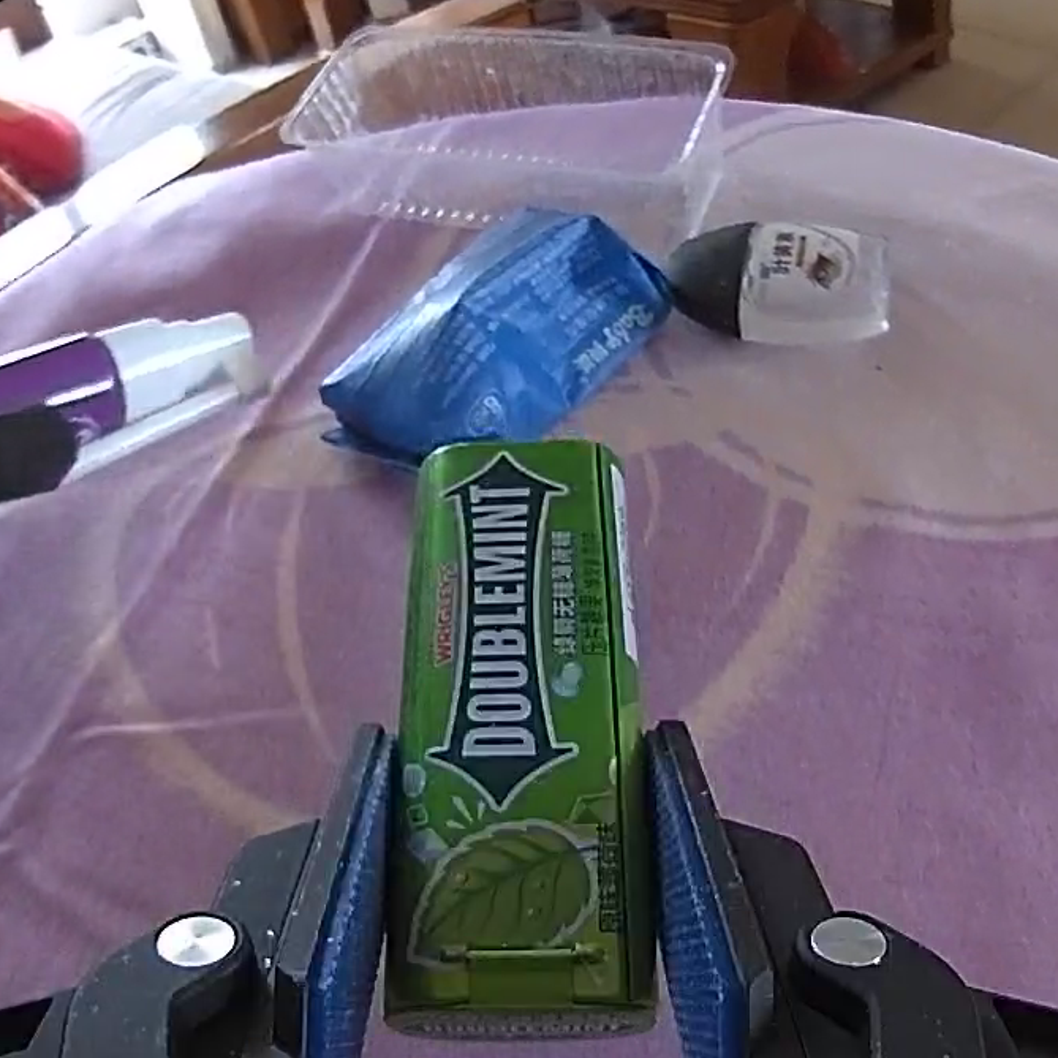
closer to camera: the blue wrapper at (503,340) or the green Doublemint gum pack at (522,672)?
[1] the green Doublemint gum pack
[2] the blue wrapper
[1] the green Doublemint gum pack

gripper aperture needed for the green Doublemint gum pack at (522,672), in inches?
1.1 inches

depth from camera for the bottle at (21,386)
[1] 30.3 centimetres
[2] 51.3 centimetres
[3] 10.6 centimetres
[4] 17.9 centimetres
[4] 17.9 centimetres

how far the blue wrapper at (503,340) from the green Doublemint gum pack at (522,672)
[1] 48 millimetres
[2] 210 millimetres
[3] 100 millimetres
[3] 100 millimetres

